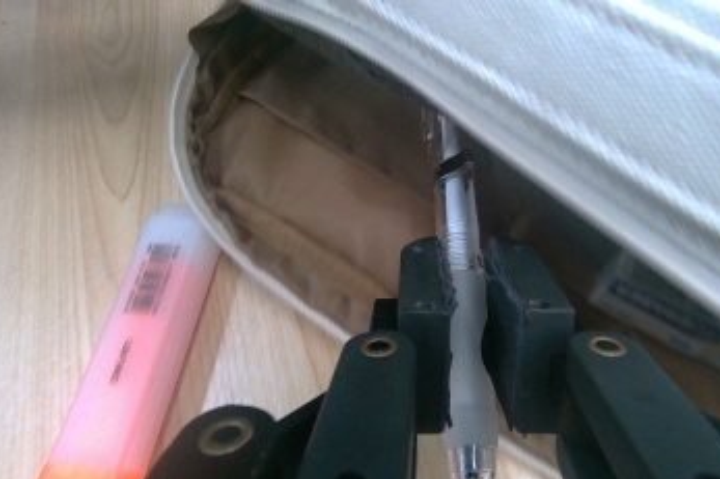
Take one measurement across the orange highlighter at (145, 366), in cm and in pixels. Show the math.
Physical size ≈ 2.5 cm
Opposite edges: (98, 346), (178, 381)
Size in the image = √((178 − 98)² + (381 − 346)²) = 87 px
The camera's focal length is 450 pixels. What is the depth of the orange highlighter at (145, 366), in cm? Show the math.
Distance = focal length × physical size / size in the image = 450 × 2.5 / 87 = 12.9 cm
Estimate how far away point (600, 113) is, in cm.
7.7
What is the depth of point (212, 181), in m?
0.153
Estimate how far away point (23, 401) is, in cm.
13.9
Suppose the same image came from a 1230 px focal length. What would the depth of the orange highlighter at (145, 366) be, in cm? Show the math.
Distance = focal length × physical size / size in the image = 1230 × 2.5 / 87 = 35.3 cm
